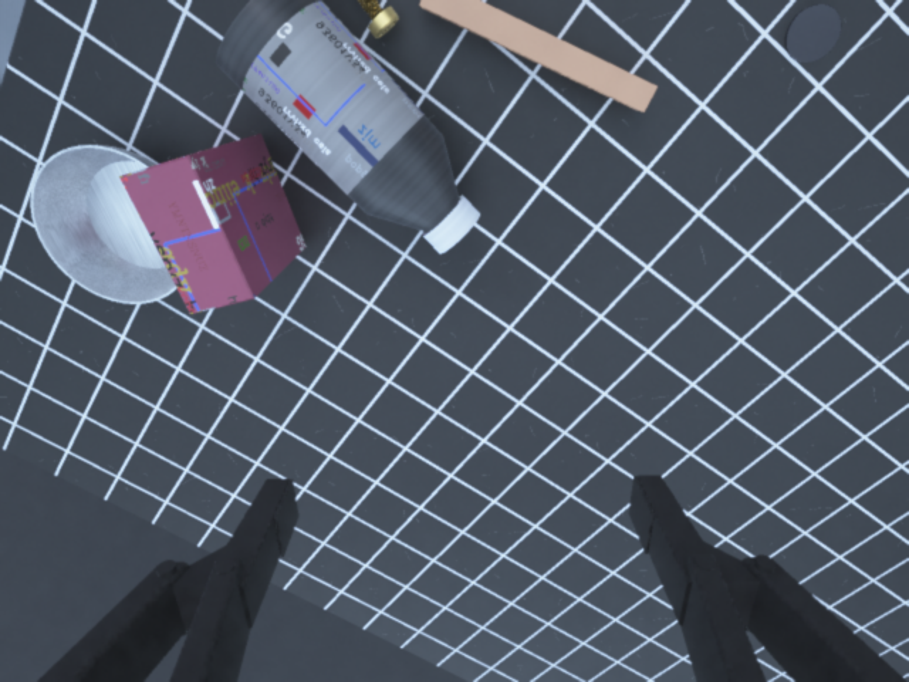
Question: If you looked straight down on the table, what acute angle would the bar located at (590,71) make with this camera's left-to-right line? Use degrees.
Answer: 23

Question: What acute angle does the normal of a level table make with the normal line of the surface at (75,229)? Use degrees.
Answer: 61

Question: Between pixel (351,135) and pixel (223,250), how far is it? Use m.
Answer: 0.078

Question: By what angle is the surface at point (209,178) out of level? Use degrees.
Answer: 90

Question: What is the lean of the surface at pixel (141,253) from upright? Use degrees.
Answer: 90

